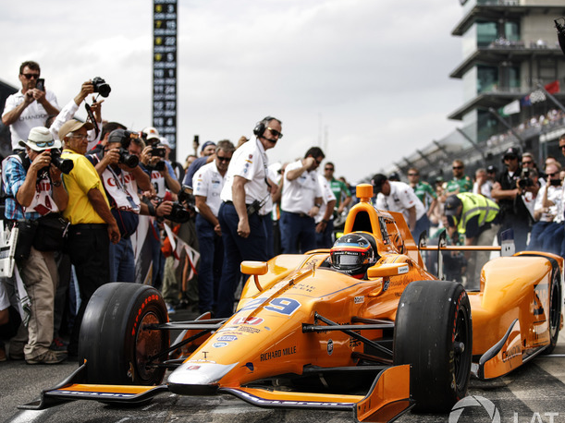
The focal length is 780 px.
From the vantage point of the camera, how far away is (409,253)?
673cm

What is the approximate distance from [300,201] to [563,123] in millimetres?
23869

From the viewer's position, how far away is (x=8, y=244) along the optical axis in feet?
21.3

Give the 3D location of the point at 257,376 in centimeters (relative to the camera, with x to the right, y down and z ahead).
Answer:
(-13, 87, 412)

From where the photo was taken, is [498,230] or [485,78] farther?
[485,78]

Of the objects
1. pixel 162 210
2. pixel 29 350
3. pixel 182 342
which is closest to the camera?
pixel 182 342

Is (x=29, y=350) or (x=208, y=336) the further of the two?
(x=29, y=350)

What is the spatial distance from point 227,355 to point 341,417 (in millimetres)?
789

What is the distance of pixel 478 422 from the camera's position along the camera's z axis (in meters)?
4.11

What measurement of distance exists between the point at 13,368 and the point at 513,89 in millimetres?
70164

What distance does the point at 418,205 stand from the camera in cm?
1164

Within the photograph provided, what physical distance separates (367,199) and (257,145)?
1505mm

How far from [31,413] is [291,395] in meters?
1.79

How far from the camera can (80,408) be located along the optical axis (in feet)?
15.4

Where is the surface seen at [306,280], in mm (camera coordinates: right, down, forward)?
(153, 439, 4979)

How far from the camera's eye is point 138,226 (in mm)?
8190

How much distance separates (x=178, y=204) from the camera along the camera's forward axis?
322 inches

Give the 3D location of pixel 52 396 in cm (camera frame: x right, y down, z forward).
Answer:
(-119, 96, 409)

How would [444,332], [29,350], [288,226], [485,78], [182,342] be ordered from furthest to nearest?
[485,78]
[288,226]
[29,350]
[182,342]
[444,332]

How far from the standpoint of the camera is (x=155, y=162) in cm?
832

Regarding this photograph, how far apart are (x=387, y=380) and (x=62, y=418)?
1.88m

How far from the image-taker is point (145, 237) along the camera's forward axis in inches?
333

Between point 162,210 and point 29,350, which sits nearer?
point 29,350
